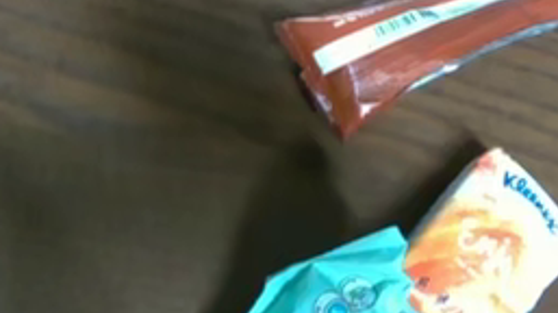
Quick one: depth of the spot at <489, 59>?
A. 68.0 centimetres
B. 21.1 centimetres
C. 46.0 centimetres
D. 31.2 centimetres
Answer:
D
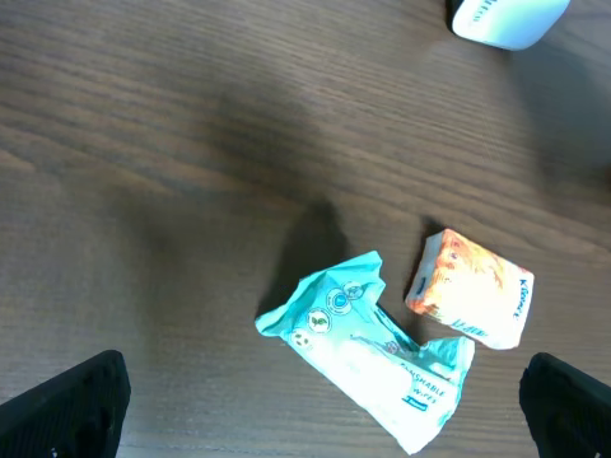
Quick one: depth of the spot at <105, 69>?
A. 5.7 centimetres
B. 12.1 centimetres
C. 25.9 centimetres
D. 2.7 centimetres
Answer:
C
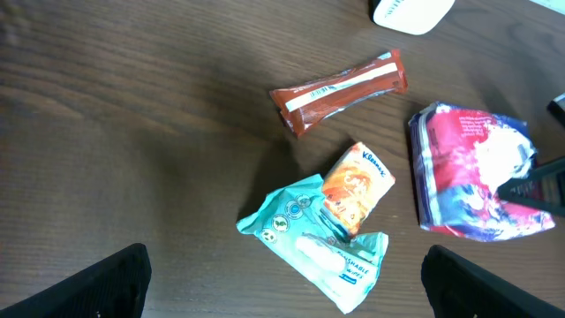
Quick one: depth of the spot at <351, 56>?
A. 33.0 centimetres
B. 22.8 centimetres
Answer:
A
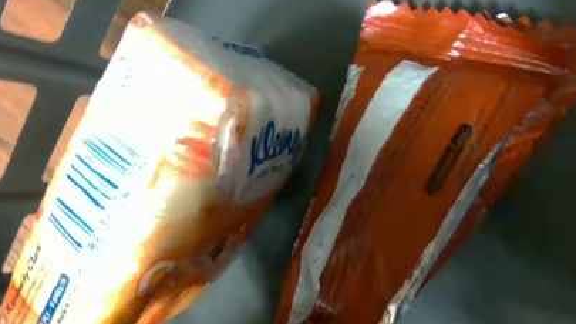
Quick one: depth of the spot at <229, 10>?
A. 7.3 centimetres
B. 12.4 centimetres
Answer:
B
